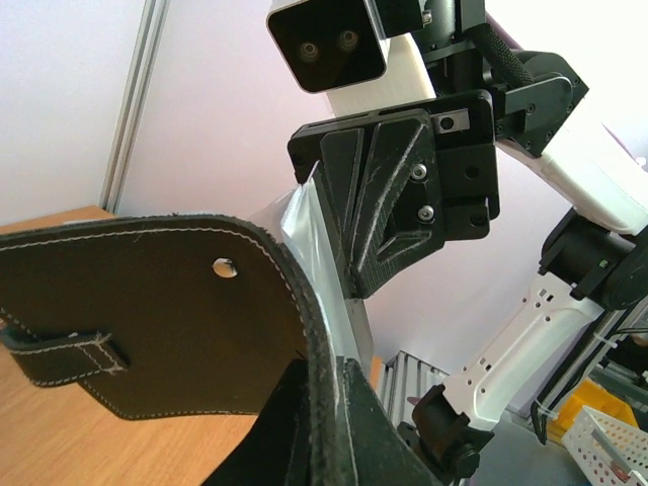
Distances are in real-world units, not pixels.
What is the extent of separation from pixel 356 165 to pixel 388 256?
42 millimetres

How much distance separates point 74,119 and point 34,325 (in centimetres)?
74.3

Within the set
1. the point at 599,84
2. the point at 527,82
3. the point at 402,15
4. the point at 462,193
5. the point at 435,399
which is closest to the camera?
the point at 402,15

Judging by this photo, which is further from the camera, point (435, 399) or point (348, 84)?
point (435, 399)

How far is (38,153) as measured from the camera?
681 mm

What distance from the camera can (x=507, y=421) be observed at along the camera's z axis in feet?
2.470

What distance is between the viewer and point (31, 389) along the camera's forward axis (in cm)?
44.5

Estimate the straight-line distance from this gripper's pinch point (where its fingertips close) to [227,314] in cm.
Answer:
3.5

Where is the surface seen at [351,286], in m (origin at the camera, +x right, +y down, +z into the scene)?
(0.011, 0.016, 0.137)

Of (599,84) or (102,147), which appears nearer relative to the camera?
(599,84)

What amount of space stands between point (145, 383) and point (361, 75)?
146mm

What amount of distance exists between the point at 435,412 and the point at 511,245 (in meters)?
0.375

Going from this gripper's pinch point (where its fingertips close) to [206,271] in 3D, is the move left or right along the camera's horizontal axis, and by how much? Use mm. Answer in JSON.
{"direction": "left", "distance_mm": 30}

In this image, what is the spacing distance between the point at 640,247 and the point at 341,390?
0.427m

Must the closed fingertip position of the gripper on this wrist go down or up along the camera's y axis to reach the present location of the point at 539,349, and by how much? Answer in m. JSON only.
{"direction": "down", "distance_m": 0.087}

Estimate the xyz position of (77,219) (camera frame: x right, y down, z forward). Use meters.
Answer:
(-0.488, -0.042, 0.788)

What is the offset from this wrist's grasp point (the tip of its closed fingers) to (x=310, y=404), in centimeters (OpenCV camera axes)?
(-0.2, -0.5, -2.7)

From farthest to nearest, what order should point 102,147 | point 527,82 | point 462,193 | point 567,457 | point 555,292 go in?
point 102,147 → point 567,457 → point 555,292 → point 527,82 → point 462,193

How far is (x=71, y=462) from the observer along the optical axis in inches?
15.54

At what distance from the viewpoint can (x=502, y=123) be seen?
0.852ft

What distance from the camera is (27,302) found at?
0.366ft

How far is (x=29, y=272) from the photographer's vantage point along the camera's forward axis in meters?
0.106

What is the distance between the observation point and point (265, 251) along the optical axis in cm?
9.3

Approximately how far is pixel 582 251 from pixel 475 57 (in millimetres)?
270

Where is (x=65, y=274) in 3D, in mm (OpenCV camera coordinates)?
(-69, 9, 106)

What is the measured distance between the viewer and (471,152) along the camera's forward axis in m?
0.185

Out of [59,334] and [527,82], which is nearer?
[59,334]
